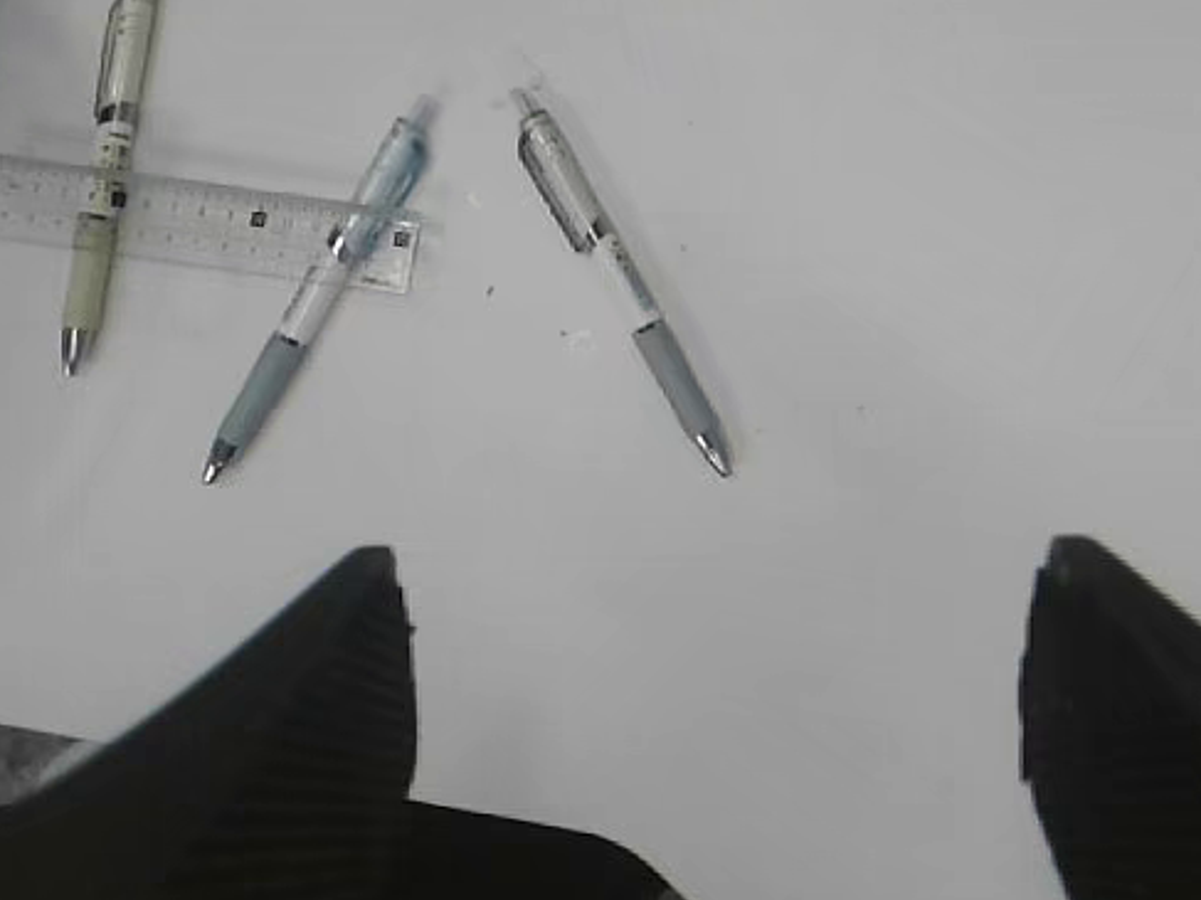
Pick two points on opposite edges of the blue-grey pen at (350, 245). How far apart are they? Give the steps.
Physical size ≈ 15.0 cm
Endpoints: (212, 483), (433, 104)
Size in pixels = √((433 - 212)² + (483 - 104)²) = 439 px
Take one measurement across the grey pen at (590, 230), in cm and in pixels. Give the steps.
Physical size ≈ 14.9 cm
Endpoints: (513, 97), (731, 470)
Size in pixels = √((731 - 513)² + (470 - 97)²) = 432 px
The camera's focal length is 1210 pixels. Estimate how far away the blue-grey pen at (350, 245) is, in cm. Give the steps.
Distance from the camera = focal length · physical size / size in pixels = 1210 · 15.0 / 439 = 41.3 cm
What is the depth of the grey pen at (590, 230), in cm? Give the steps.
Distance from the camera = focal length · physical size / size in pixels = 1210 · 14.9 / 432 = 41.7 cm
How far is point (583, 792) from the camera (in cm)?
39.4
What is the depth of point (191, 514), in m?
0.417
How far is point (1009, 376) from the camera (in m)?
0.394
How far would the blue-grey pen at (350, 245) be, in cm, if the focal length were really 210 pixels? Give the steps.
Distance from the camera = focal length · physical size / size in pixels = 210 · 15.0 / 439 = 7.2 cm
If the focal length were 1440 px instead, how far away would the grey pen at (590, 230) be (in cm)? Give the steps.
Distance from the camera = focal length · physical size / size in pixels = 1440 · 14.9 / 432 = 49.7 cm
